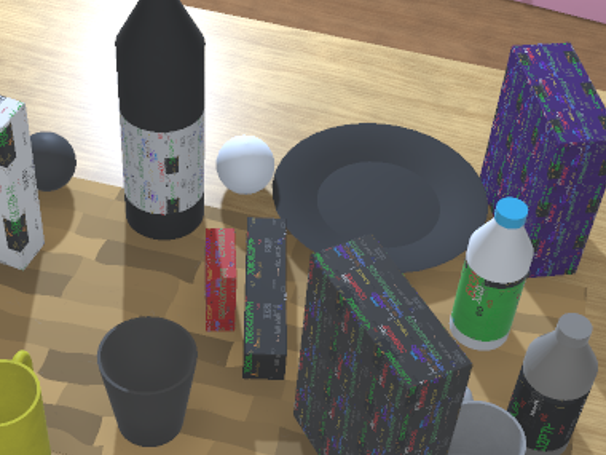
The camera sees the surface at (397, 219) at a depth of 52 inches.
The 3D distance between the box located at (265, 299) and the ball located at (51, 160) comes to 12 inches.
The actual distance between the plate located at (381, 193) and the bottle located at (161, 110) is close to 12 inches.
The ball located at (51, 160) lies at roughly 50 inches from the camera.
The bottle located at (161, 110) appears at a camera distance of 45 inches.
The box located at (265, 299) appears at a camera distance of 46 inches.
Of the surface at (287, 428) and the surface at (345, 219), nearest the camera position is the surface at (287, 428).
